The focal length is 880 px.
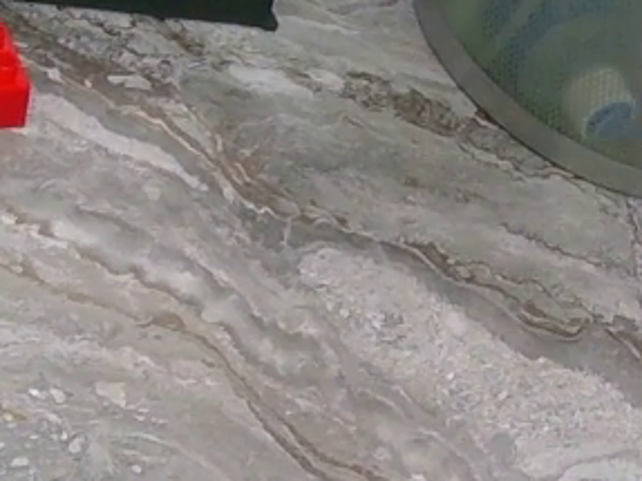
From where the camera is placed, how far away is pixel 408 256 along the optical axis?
1.166 feet

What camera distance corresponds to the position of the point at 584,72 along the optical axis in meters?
0.402

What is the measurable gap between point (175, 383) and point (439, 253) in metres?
0.134

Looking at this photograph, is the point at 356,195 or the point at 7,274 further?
the point at 356,195

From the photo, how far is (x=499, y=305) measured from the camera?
357mm

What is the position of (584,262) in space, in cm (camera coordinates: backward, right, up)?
(-39.7, 12.2, -1.0)

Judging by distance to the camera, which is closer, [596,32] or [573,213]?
[596,32]

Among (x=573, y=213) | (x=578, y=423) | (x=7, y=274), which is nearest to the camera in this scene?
(x=7, y=274)

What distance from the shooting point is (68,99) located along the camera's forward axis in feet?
1.120

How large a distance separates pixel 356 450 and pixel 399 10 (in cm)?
27.2

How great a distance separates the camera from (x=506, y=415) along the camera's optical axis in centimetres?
32.0

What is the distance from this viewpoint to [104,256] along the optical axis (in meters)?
0.300

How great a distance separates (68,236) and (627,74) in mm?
251

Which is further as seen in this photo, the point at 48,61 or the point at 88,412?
the point at 48,61

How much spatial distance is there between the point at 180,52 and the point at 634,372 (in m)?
0.235

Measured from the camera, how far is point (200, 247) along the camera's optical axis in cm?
31.8

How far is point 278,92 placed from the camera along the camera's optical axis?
392 mm

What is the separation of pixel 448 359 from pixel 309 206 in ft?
0.268

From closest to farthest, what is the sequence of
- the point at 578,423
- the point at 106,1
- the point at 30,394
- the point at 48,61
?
the point at 30,394 → the point at 578,423 → the point at 48,61 → the point at 106,1

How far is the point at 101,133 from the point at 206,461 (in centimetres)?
13.6

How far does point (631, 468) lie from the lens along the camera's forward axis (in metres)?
0.325

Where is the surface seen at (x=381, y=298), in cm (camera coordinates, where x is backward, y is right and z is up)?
(-33.5, 2.3, -2.2)

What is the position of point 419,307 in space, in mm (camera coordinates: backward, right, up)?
(-339, 38, -26)
